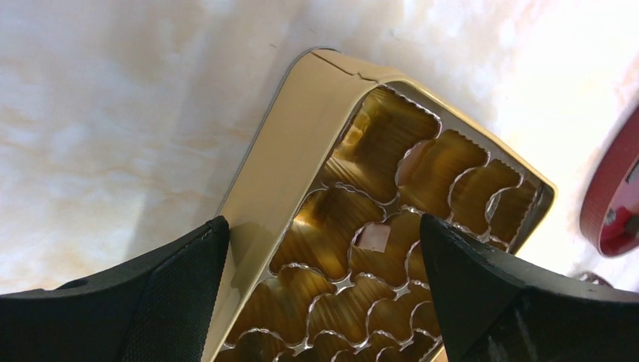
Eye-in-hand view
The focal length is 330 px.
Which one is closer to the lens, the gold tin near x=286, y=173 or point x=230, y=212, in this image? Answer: gold tin near x=286, y=173
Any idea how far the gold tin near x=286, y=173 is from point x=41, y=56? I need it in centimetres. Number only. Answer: 9.3
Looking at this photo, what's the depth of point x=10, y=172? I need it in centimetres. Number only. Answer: 12.3
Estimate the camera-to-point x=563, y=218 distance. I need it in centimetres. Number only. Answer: 36.6
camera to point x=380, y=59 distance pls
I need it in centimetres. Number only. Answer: 16.8
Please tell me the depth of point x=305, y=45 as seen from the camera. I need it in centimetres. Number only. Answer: 14.8
